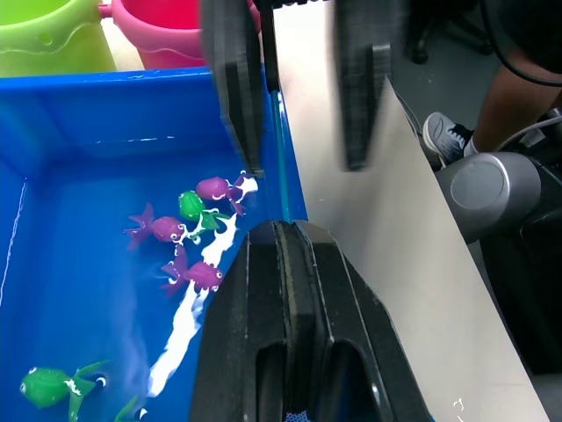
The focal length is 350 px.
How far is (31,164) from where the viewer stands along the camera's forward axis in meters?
0.25

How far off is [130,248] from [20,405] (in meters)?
0.10

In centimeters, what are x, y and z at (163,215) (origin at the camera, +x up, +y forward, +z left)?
(-0.3, 24.1, 8.1)

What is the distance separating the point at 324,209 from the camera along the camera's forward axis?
289mm

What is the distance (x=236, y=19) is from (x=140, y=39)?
19.5 centimetres

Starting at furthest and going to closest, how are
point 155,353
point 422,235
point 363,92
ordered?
point 422,235
point 155,353
point 363,92

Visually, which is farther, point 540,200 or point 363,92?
point 540,200

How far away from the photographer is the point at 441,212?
29.1cm

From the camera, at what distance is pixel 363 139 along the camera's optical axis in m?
0.09

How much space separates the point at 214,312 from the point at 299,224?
0.03 m

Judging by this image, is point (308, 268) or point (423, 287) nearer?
point (308, 268)

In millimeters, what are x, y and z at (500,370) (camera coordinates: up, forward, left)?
(-106, 228, -148)

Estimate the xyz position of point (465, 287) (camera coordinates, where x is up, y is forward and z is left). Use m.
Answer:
(-0.057, 0.258, -0.140)

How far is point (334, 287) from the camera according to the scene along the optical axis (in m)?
0.06

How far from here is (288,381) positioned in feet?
0.20

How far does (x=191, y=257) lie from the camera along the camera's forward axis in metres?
0.23

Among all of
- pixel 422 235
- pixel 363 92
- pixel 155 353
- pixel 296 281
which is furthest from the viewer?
pixel 422 235

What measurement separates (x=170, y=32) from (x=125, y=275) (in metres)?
0.17

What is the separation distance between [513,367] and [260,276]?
0.25m

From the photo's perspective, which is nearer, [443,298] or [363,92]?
[363,92]

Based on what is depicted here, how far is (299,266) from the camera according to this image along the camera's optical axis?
0.221 ft

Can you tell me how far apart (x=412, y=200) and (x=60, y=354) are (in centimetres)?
27.7

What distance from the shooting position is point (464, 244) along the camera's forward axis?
10.85 inches
